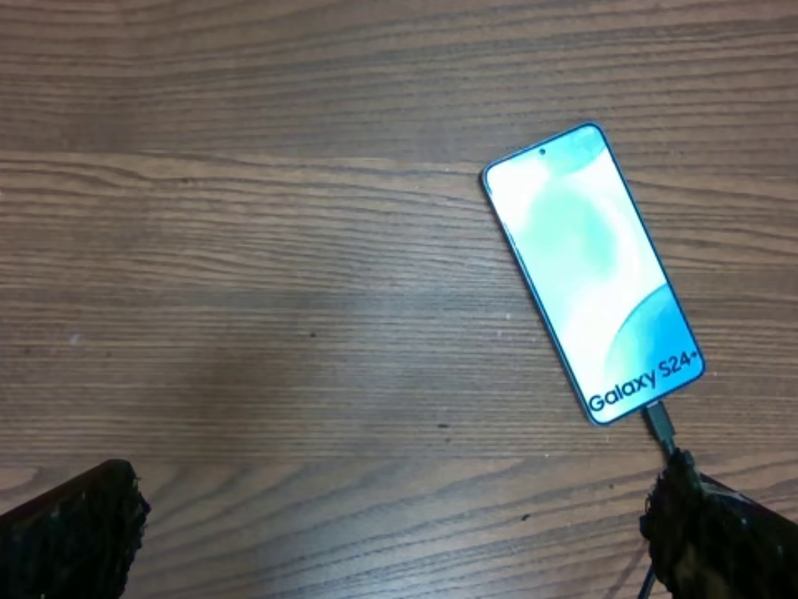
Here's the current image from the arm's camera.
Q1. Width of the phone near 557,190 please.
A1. I'd estimate 76mm.

